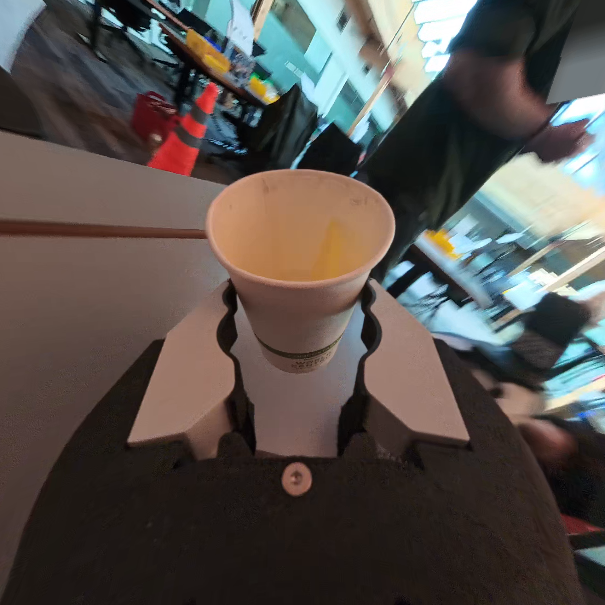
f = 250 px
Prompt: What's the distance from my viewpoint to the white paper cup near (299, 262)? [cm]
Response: 17.2 centimetres

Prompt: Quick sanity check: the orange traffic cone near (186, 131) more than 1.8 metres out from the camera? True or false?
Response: false

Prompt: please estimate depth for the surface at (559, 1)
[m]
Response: 0.473 metres

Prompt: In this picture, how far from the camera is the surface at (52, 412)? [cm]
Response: 15.1 centimetres

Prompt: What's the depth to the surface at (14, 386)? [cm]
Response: 14.9 centimetres

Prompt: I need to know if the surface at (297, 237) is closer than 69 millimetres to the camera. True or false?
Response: false

